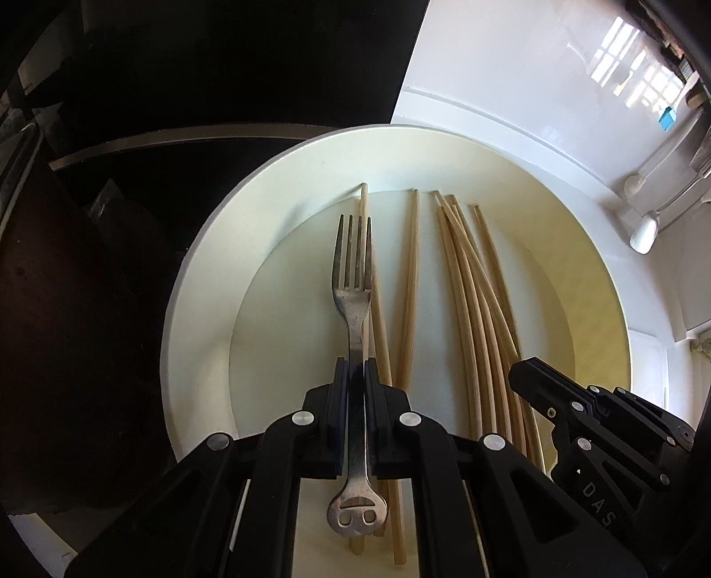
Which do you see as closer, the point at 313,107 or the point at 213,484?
the point at 213,484

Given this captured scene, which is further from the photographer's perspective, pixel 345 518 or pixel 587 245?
pixel 587 245

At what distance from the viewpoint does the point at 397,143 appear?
16.1cm

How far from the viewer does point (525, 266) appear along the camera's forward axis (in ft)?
0.641

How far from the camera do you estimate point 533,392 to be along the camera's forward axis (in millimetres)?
111

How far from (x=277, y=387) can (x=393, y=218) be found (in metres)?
0.134

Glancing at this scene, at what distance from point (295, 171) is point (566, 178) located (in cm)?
44.0

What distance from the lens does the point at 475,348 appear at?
0.161 meters

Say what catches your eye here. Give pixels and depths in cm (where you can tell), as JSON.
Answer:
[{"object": "black glass cooktop", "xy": [200, 89]}, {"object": "large cream bowl", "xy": [209, 267], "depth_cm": 10.7}, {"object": "metal fork", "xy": [353, 301], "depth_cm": 14.7}]

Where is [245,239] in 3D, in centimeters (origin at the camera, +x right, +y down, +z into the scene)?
(-5.7, -3.0, 13.1)

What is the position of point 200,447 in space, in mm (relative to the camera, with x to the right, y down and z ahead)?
(-44, 43, 60)

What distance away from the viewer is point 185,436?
7.2 cm

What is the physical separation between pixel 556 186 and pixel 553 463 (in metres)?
0.370

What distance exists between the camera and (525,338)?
0.564 feet

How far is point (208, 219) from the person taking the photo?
3.98 inches

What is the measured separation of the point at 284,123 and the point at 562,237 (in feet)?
0.943

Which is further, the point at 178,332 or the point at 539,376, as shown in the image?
the point at 539,376

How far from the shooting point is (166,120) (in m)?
0.210
